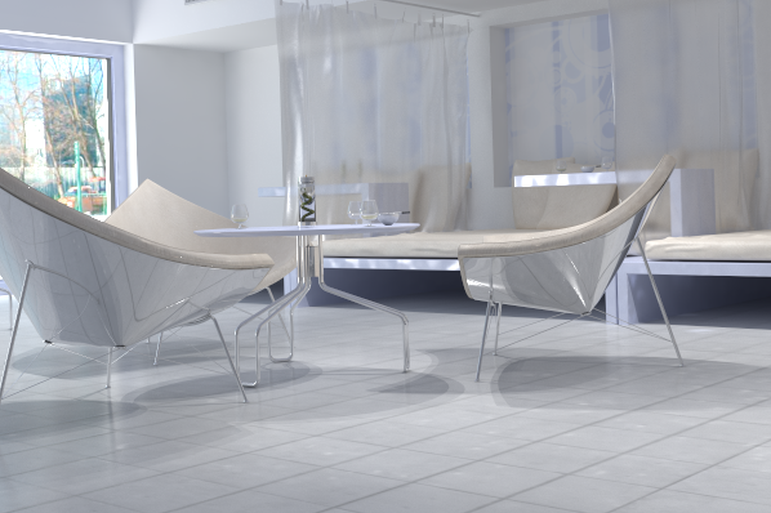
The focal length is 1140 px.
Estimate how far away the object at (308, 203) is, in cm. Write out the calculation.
Endpoints: (306, 175), (307, 225)
Physical size: about 18.4 cm
Apparent size = sqrt((307 - 306)^2 + (225 - 175)^2) = 50 px
Distance = focal length * physical size / apparent size = 1140 * 18.4 / 50 = 419.5 cm
